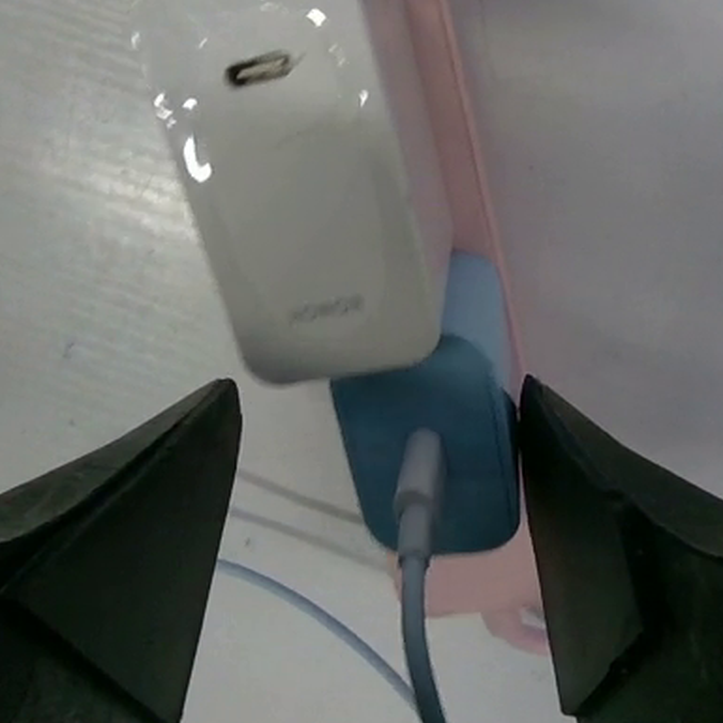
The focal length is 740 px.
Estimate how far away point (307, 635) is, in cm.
22.7
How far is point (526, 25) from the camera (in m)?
0.165
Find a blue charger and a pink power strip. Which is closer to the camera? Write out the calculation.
Blue charger: at (451, 395), depth ≈ 11.7 cm
Pink power strip: at (492, 584), depth ≈ 18.5 cm
Comparison: 11.7 < 18.5
Closer: blue charger
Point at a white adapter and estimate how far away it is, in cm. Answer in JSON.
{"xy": [280, 62], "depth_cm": 8.8}
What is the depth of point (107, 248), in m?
0.185
